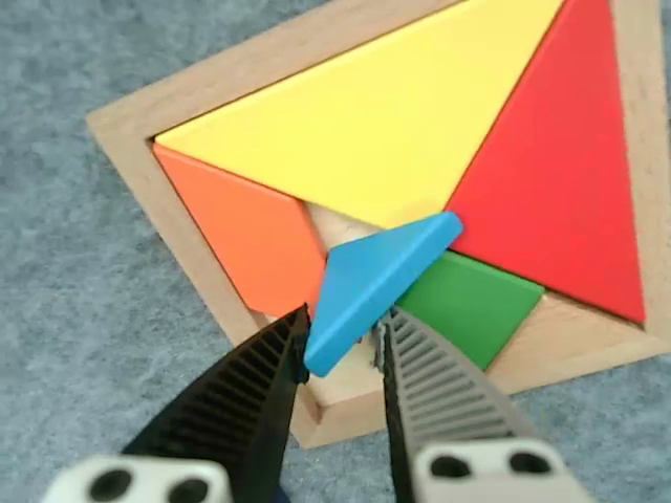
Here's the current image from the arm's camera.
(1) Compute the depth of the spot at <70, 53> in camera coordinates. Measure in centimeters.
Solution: approx. 10.7 centimeters
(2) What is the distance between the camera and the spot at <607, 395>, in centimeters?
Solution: approx. 15.7 centimeters
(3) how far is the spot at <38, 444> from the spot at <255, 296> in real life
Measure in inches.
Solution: approx. 4.5 inches
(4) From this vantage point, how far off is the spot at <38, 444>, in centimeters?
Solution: approx. 17.3 centimeters
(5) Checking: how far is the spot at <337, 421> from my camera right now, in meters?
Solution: approx. 0.156 meters
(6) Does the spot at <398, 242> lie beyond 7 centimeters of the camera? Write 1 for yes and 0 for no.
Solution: 1
